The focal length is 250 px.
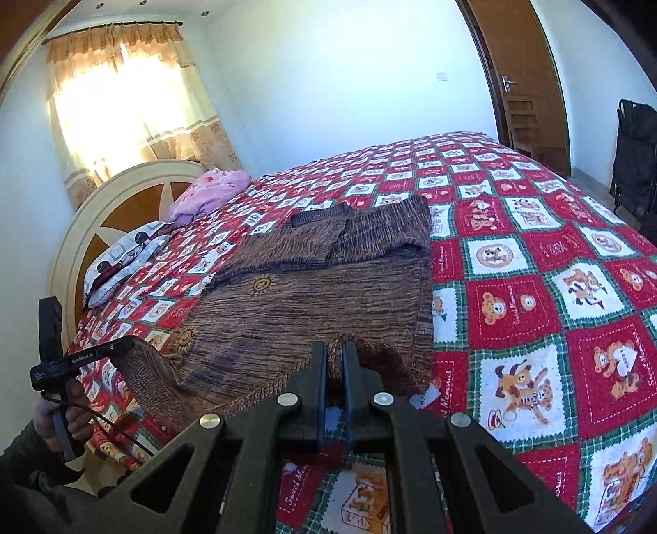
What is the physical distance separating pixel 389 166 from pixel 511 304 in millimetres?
725

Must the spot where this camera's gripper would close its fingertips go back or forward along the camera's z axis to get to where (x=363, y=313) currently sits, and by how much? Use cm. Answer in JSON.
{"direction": "forward", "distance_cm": 14.7}

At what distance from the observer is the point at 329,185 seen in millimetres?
794

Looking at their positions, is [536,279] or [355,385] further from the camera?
[536,279]

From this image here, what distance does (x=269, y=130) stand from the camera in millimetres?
2223

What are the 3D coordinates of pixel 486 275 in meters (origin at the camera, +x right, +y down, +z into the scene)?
(0.182, -0.009, 0.255)

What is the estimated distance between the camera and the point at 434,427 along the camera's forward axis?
64 millimetres

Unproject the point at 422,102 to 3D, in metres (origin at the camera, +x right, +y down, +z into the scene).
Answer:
(0.820, -1.610, 1.720)

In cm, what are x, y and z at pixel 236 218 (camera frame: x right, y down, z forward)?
(-34.4, -23.4, 85.8)

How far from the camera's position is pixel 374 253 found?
13.76 inches

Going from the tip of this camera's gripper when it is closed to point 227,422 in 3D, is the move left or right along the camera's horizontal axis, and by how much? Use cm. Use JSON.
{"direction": "left", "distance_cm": 3.4}

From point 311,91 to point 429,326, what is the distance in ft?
8.244

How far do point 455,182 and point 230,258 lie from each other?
53.6cm

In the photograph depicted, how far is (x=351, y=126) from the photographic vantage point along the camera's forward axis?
2.037 m

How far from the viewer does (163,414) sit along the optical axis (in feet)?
0.714

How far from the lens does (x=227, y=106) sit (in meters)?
1.968

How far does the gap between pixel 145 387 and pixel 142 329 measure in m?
0.263

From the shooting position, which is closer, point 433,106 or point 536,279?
point 536,279

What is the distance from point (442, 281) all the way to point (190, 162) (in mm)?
1987

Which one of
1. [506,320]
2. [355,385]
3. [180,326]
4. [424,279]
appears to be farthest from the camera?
[180,326]

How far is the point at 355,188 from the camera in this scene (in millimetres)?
642

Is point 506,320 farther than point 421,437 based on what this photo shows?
Yes

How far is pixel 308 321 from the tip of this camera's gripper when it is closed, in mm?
170

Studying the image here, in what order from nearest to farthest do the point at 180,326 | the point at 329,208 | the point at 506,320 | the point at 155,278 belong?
the point at 506,320
the point at 180,326
the point at 329,208
the point at 155,278

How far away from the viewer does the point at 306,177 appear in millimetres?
1051

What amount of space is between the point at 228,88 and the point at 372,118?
159.8cm

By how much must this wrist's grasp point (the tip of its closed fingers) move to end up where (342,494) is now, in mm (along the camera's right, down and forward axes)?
(7, 112, 2)
